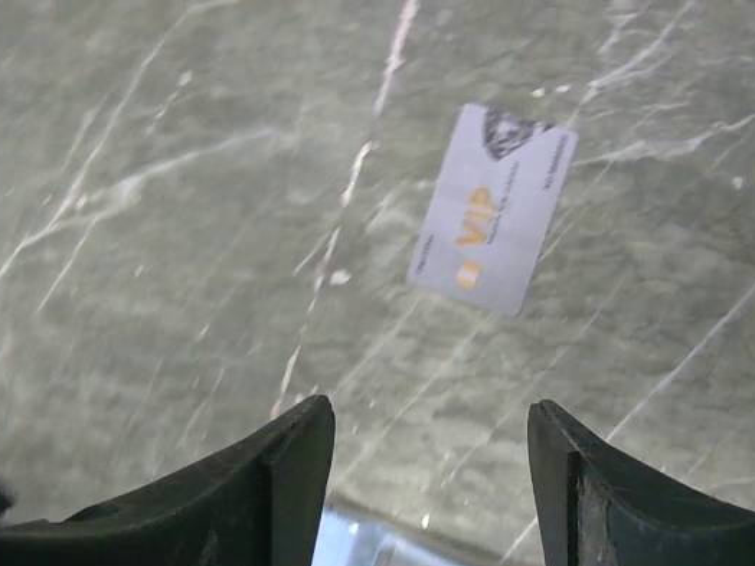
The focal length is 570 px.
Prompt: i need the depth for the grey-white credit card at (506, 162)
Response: Depth: 25.2 centimetres.

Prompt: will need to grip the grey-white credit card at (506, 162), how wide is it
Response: Probably around 5.3 centimetres.

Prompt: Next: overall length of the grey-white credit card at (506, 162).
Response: Somewhere around 8.5 centimetres.

